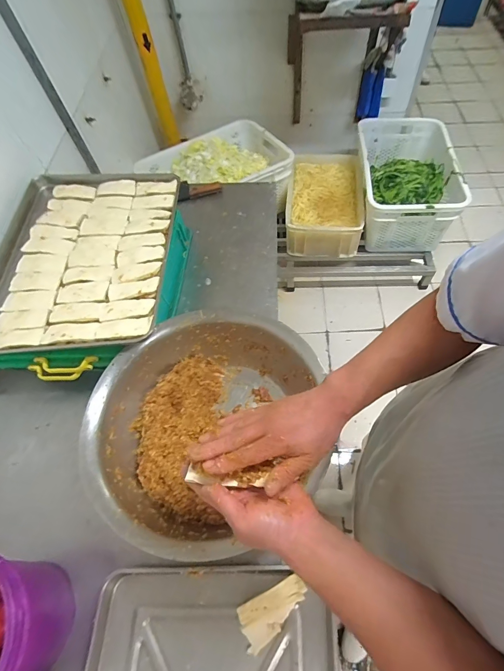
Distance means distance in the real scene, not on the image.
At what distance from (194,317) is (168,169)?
1.278m

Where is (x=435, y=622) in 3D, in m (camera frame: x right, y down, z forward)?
(0.182, 0.284, 0.310)

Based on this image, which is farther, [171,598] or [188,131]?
[188,131]

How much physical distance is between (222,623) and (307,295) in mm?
1506

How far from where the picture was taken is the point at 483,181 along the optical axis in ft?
6.827

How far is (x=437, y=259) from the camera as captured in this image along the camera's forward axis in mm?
1824

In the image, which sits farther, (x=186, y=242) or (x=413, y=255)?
(x=413, y=255)

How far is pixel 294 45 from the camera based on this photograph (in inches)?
60.29

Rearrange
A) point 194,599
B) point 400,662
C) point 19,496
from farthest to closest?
point 19,496, point 194,599, point 400,662

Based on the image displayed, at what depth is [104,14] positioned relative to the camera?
149.9 centimetres

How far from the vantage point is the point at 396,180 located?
1643mm

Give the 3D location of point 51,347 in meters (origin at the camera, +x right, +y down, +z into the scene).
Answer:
(-0.409, 0.026, 0.752)

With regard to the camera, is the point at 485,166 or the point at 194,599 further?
the point at 485,166

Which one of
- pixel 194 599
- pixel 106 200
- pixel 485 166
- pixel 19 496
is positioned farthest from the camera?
pixel 485 166

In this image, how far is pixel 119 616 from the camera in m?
0.606

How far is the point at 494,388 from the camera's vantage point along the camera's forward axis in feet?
0.900

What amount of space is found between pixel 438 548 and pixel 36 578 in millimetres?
659

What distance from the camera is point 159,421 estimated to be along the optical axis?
2.410ft

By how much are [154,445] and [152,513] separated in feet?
0.419

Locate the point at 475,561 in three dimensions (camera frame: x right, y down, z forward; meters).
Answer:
(0.195, 0.196, 0.270)

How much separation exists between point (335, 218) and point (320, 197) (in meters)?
0.144

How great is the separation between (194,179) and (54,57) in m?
0.631

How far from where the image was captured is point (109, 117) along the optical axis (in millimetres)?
1554
